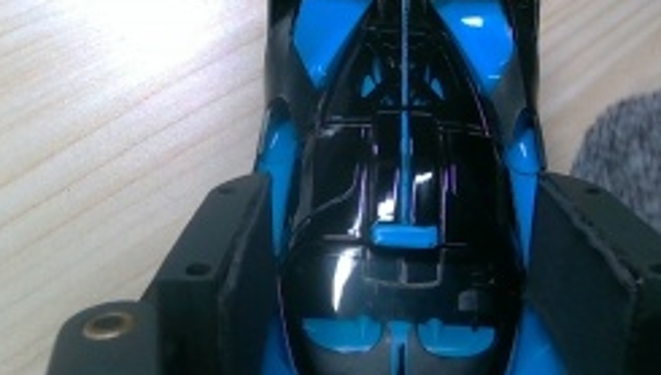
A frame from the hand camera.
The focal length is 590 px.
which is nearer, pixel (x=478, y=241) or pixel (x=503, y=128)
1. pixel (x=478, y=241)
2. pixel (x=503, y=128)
1

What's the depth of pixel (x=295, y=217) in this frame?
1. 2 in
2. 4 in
2

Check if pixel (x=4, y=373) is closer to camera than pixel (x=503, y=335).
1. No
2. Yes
1

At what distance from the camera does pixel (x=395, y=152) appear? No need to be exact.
4 in

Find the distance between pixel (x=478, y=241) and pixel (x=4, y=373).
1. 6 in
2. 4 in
2

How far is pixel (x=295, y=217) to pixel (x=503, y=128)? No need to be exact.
2 in

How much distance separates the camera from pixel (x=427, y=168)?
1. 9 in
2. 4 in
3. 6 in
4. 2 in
2

